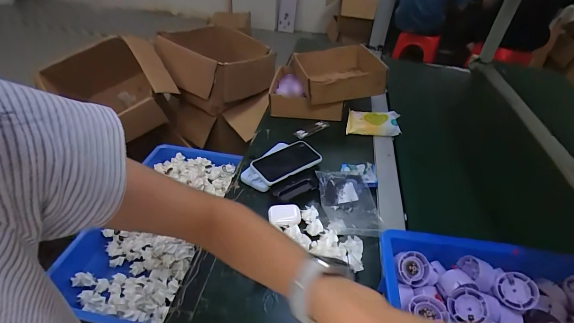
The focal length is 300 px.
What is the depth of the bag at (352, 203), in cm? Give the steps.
Opposite edges: (316, 171), (378, 236)
Actual span across the view ≈ 17.4 cm
Span in the image = sqrt((378 - 316)^2 + (236 - 171)^2) = 90 px
Distance = focal length * actual span / span in the image = 300 * 17.4 / 90 = 58.0 cm
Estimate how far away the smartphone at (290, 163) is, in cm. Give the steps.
Opposite edges: (258, 175), (314, 149)
Actual span across the view ≈ 13.6 cm
Span in the image = sqrt((314 - 258)^2 + (175 - 149)^2) = 62 px
Distance = focal length * actual span / span in the image = 300 * 13.6 / 62 = 65.8 cm
